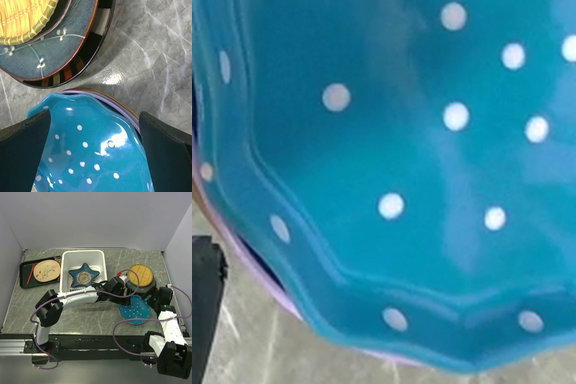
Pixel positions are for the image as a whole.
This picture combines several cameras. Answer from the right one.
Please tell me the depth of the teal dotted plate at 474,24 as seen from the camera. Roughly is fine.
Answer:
Its depth is about 0.22 m.
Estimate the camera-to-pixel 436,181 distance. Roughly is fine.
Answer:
About 0.23 m from the camera.
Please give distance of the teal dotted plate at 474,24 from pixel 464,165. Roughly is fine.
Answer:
About 0.04 m, straight-line.
